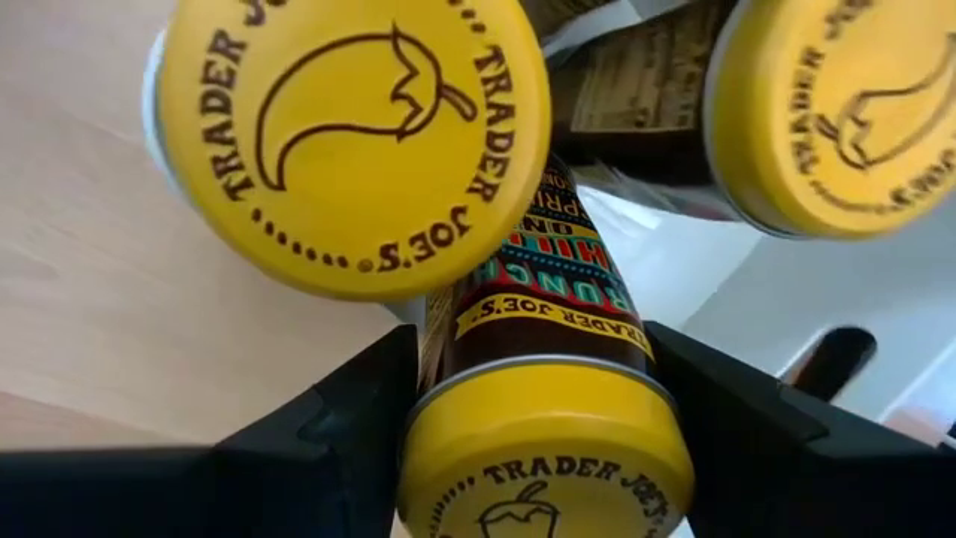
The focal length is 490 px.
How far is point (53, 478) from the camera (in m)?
0.035
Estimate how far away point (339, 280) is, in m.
0.065
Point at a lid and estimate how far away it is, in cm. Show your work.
Position in the image: (356, 117)
Edges: (166, 150), (545, 150)
Apparent size = 545 − 166 = 379 px
Actual size ≈ 4.6 cm
Distance = focal length × actual size / apparent size = 490 × 4.6 / 379 = 5.9 cm
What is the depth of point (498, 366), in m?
0.073
